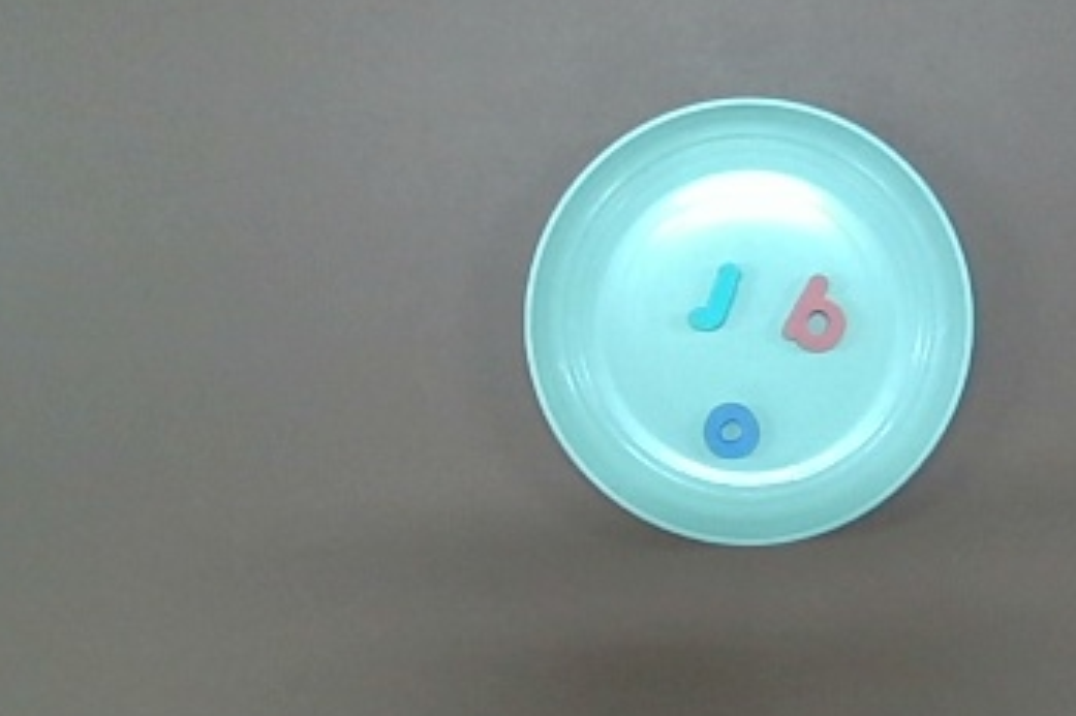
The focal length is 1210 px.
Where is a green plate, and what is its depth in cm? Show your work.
Position in the image: (882, 419)
Edge pixels: (525, 322), (972, 322)
Size in the image = 972 - 525 = 447 px
Real size: about 19.7 cm
Depth = focal length * real size / size in the image = 1210 * 19.7 / 447 = 53.3 cm
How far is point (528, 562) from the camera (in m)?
0.562
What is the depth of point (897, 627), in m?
0.562
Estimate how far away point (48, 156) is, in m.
0.553
